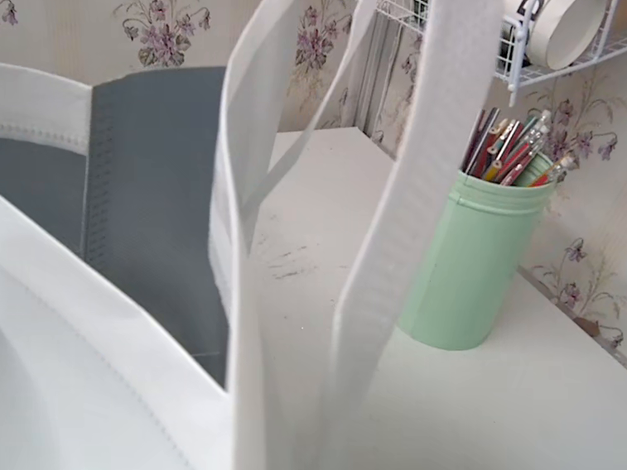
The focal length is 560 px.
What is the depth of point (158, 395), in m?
0.107
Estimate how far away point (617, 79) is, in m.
0.549
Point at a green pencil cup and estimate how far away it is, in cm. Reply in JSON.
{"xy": [488, 220], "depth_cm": 43.0}
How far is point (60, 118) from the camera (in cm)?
18.2
